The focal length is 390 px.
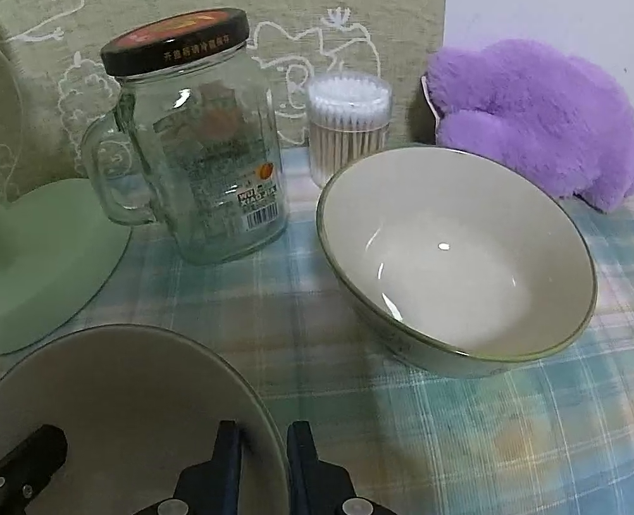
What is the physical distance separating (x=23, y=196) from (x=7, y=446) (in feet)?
0.89

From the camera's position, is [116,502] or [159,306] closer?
[116,502]

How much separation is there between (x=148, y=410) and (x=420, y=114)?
31.5 centimetres

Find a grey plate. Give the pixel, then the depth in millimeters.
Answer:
(125,395), 125 millimeters

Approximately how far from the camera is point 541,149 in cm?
25.1

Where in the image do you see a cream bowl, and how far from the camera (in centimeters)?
(453, 257), 20.1 centimeters

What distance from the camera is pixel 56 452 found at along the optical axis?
0.369ft

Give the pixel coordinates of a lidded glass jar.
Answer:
(202,155)

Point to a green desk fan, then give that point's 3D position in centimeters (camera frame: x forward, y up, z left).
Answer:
(30, 263), at (22.1, 0.5, 19.8)

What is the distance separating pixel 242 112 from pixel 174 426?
14.4 centimetres

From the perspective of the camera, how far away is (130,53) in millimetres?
140

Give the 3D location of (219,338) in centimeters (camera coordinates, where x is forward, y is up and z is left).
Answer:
(20.2, -4.3, 5.2)

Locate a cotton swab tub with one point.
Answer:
[345,123]

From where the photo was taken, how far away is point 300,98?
308 millimetres

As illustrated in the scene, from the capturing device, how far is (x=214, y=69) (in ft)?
0.52

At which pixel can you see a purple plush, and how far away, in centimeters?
(536, 111), 24.6 centimeters

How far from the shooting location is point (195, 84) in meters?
0.16

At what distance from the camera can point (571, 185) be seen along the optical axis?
0.27m

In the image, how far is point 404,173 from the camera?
7.70 inches

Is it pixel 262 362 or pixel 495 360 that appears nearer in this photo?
pixel 495 360

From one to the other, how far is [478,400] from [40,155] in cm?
38.9

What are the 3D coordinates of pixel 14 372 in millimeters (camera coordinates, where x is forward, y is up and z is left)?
(109, -38, 113)

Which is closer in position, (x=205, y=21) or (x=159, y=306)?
(x=205, y=21)
